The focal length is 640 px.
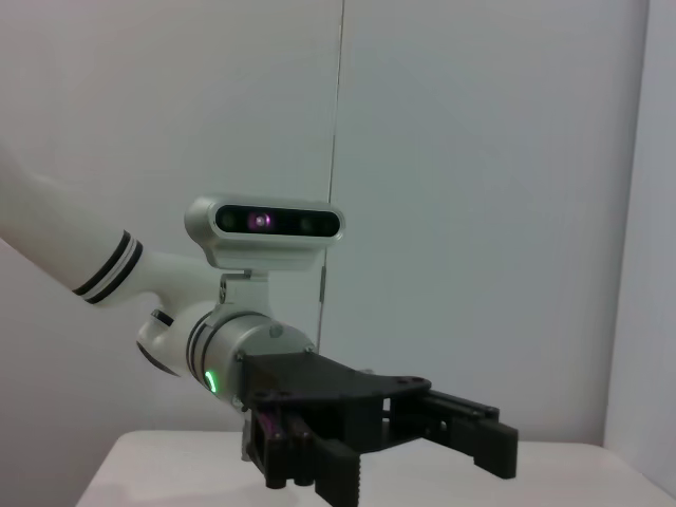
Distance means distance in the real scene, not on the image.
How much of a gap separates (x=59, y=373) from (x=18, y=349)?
0.051 meters

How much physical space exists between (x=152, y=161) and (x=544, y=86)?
46.0 cm

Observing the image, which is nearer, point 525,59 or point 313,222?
point 313,222

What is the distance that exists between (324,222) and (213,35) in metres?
0.412

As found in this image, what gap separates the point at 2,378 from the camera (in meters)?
0.715

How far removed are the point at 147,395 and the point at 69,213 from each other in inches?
15.00

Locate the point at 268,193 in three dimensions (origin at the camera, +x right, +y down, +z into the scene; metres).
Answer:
(-0.087, -0.070, 0.723)

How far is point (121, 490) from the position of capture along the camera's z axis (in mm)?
611

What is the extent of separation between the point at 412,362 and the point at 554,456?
208 millimetres

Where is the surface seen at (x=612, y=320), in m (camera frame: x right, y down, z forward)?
(0.339, 0.082, 0.820)

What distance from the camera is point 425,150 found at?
0.748 meters

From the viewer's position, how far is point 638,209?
0.782 metres

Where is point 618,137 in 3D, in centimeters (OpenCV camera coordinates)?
(33.3, -14.4, 78.8)

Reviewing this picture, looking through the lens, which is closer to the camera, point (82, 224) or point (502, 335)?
point (82, 224)

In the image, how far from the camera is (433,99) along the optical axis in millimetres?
742

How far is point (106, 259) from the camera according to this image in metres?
0.420

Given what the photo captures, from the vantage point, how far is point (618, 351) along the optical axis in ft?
2.652

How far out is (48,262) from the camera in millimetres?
411

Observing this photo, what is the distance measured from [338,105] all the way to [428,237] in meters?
0.187

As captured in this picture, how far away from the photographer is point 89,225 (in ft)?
1.368

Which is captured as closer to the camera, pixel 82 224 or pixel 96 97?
pixel 82 224
